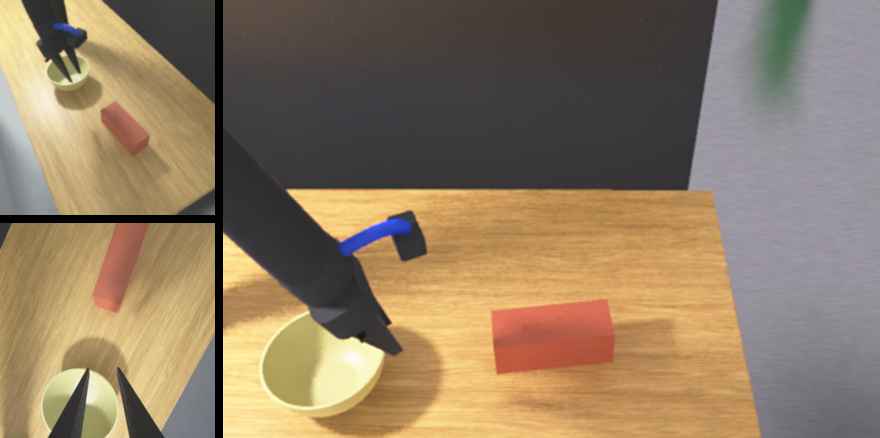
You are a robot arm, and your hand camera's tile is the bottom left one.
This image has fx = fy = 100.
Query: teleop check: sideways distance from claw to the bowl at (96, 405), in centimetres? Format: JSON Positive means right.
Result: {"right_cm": -1.4}
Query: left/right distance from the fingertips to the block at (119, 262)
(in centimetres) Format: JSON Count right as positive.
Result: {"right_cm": 2.8}
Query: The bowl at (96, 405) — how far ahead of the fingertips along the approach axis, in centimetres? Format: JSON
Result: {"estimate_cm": 6.0}
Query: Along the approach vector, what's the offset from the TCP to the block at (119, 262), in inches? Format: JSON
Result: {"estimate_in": 3.7}
